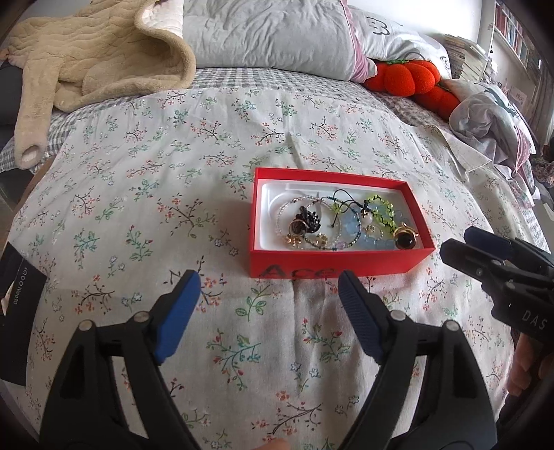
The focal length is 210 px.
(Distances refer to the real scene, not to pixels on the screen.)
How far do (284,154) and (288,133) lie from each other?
0.080 m

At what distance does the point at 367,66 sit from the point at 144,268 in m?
0.817

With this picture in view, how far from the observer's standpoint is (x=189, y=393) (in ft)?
0.400

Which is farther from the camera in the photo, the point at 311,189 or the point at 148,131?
the point at 148,131

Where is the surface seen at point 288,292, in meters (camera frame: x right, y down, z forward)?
(0.019, 0.069, 0.190)

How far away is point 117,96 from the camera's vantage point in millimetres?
370

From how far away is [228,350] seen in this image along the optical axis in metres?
0.151

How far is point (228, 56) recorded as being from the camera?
19.71 inches

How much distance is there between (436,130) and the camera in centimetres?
40.2

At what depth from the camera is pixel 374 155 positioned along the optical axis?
1.171 feet

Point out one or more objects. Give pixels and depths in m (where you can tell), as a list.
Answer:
- dark stone (405,239): 0.163 m
- dark hair clip (306,220): 0.183 m
- red box (332,265): 0.171 m
- grey pillow (270,35): 0.457 m
- dark box (17,305)
- orange plush pumpkin (409,76): 0.502 m

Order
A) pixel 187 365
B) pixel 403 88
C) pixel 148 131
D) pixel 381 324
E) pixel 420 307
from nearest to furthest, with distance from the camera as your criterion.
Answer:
pixel 381 324
pixel 187 365
pixel 420 307
pixel 148 131
pixel 403 88

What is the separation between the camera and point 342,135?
0.375 m

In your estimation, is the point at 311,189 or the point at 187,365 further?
the point at 311,189

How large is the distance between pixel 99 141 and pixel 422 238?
1.915ft

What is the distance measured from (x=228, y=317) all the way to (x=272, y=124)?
0.325 m

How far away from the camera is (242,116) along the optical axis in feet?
1.171

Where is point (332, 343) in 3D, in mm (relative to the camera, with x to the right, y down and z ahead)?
(57, 110, 158)
